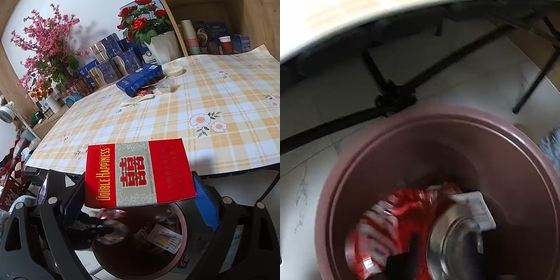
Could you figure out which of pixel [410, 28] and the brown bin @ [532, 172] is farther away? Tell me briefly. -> Farther: the brown bin @ [532, 172]
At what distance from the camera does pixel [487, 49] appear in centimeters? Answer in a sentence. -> The depth is 80.4 centimetres.
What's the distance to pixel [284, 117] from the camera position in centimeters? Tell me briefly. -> Roughly 61.1 centimetres.
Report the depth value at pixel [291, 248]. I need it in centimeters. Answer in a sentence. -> The camera is 44.7 centimetres from pixel [291, 248].
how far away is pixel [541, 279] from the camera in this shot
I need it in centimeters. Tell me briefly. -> Somewhere near 17.9 centimetres.
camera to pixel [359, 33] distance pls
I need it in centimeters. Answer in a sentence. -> The camera is 6.5 centimetres from pixel [359, 33].
